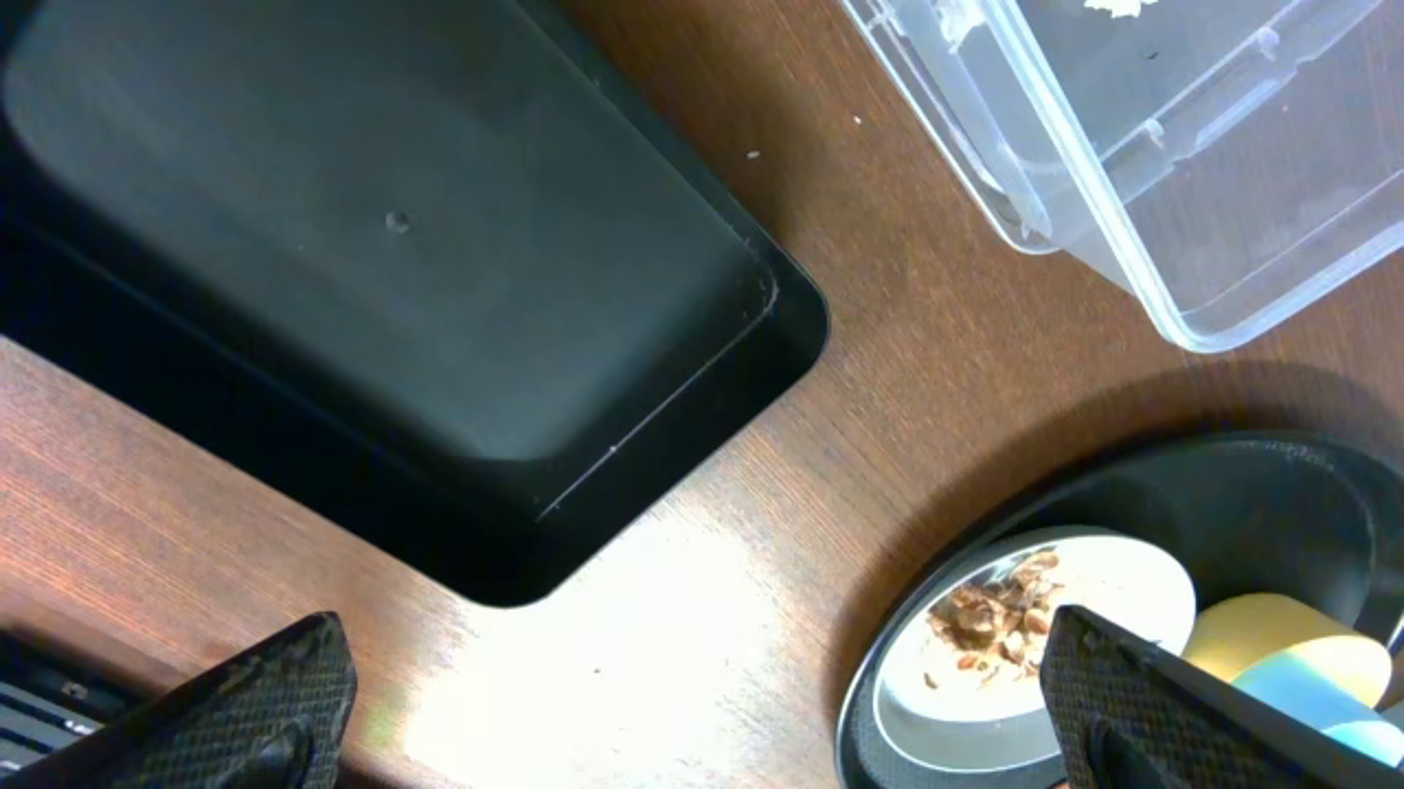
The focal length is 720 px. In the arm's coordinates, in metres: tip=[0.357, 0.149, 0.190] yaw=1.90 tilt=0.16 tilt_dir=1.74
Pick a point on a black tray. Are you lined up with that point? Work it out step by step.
Black tray: at (378, 250)
Where the gripper would land: (623, 242)
Error right in the image ≈ -0.091 m
Error up in the image ≈ 0.000 m
Image right, in the arm's axes = (cos(yaw), sin(yaw)) = (cos(1.90), sin(1.90)) = (-0.323, 0.946)
Image up, in the arm's axes = (-sin(yaw), cos(yaw)) = (-0.946, -0.323)
Move = error right × image right + error up × image up = -0.091 × (-0.323, 0.946) + 0.000 × (-0.946, -0.323) = (0.029, -0.086) m
Goal = tip + move = (0.357, 0.149) + (0.029, -0.086) = (0.386, 0.063) m
Distance to move = √(0.029² + (-0.086)²) = 0.091 m
Lined up (within 0.02 m)? 0.091 ≥ 0.02, so no
